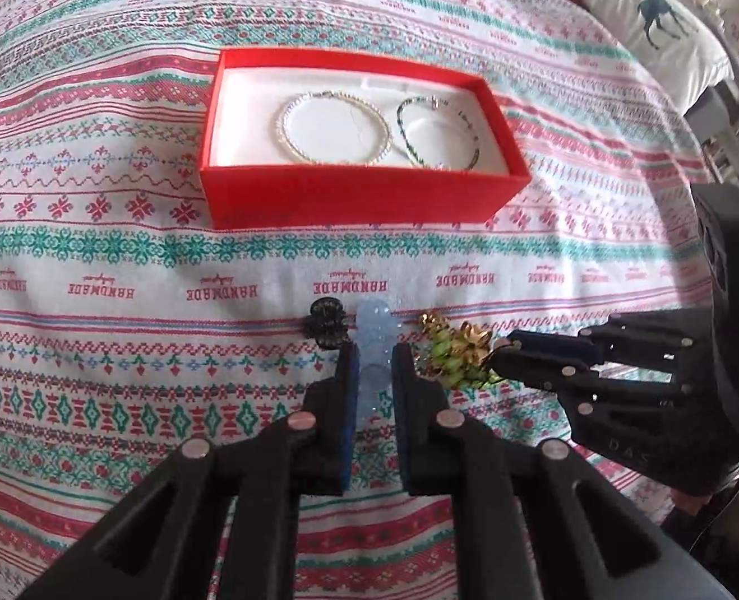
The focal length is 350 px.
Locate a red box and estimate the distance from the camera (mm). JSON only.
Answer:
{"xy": [360, 138], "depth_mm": 176}

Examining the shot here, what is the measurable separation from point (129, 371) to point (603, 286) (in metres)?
0.340

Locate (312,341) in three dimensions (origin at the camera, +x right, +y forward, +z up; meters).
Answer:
(-0.029, 0.175, -0.021)

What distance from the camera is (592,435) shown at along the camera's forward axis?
10.8 cm

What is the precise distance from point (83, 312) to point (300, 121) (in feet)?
0.513

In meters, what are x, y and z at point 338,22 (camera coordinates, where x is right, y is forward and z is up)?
(-0.028, 0.224, 0.235)

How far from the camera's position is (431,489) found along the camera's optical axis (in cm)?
7.1

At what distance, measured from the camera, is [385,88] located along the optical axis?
187 mm

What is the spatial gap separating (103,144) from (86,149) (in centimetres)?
1.3

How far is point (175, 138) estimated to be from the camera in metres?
0.174

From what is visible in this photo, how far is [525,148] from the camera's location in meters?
0.257

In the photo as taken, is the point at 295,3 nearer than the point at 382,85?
No

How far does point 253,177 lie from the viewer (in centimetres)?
13.7

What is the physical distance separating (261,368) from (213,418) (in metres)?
0.035

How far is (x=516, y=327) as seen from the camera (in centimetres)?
21.2

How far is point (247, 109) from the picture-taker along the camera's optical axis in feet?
0.517

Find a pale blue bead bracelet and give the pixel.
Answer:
[374,330]

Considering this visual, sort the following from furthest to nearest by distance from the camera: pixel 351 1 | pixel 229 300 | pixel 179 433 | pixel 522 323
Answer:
pixel 351 1
pixel 522 323
pixel 229 300
pixel 179 433

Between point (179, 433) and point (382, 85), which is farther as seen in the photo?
point (382, 85)
